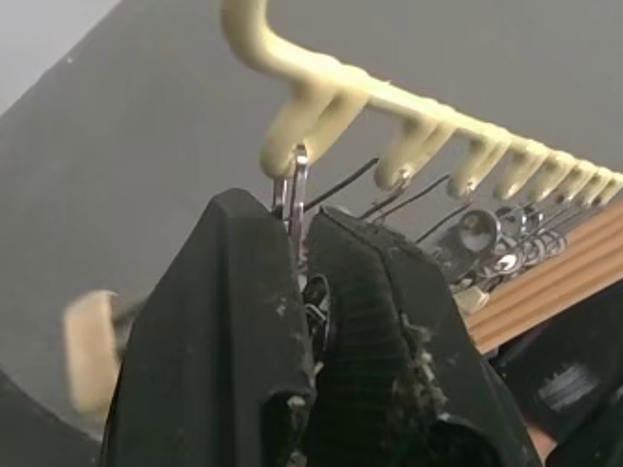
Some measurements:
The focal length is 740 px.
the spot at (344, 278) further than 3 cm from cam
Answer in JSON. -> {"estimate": true}
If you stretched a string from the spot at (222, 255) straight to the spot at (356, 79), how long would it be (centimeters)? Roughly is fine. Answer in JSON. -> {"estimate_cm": 3}
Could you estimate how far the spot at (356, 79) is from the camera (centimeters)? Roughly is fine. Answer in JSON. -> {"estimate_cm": 9}
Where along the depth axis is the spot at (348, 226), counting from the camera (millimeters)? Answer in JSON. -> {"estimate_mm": 87}
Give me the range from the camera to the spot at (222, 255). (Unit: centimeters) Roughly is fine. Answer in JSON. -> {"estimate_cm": 7}
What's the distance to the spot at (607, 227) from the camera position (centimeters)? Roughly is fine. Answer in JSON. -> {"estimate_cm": 51}
